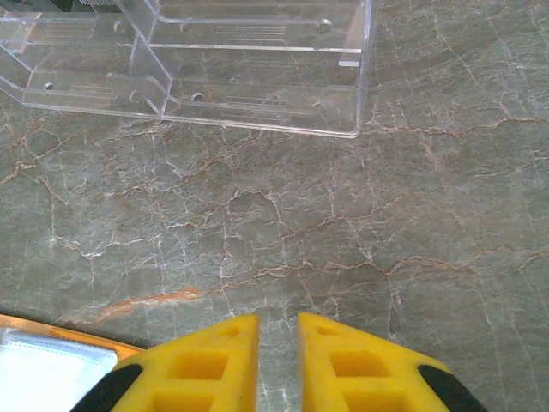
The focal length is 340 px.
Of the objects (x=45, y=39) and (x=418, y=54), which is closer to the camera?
(x=418, y=54)

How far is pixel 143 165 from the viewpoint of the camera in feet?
0.555

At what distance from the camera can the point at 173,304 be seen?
0.494ft

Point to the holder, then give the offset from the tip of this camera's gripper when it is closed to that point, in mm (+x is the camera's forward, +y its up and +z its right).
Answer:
(69, 336), offset (63, -28, -98)

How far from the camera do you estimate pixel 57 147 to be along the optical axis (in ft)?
0.609

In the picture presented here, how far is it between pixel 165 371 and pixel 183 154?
4.67 inches

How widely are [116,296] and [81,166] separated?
73 millimetres

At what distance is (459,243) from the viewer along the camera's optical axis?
0.127 m

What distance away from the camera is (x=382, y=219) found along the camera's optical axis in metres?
0.136

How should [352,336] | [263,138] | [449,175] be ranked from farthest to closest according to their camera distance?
[263,138]
[449,175]
[352,336]

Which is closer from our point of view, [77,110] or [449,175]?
[449,175]

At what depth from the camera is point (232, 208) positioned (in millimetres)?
153

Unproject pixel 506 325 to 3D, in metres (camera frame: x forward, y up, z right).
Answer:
(0.118, -0.044, 0.081)

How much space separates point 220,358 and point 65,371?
12.1 centimetres

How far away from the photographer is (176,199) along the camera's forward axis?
0.527 feet

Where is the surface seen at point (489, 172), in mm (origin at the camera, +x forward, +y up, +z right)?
(129, 12, 82)

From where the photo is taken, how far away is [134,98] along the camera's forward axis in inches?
6.97

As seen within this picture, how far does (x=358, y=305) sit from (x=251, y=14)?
0.129 metres
